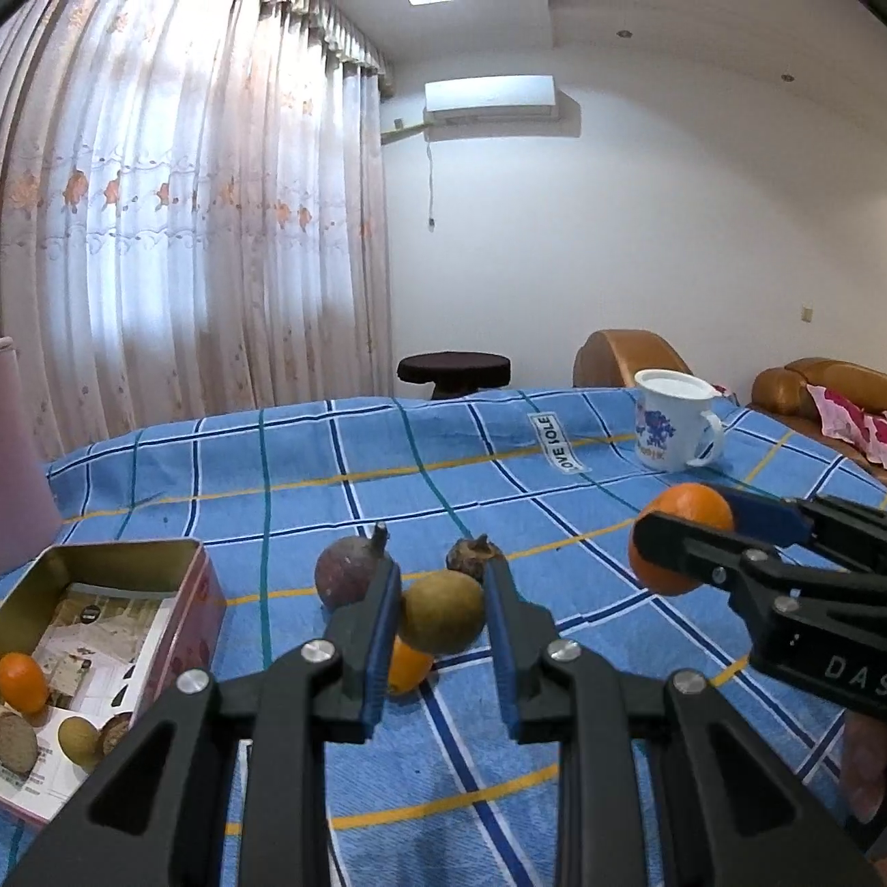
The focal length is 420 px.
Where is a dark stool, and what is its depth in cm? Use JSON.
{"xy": [454, 372], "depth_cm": 205.4}
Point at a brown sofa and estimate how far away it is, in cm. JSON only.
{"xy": [784, 390], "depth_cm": 179.8}
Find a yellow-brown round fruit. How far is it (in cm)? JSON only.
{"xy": [442, 611], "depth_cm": 11.4}
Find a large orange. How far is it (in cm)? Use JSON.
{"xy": [701, 503], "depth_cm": 13.5}
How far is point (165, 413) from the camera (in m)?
1.07
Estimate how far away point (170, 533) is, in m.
0.31
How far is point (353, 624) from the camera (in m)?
0.09
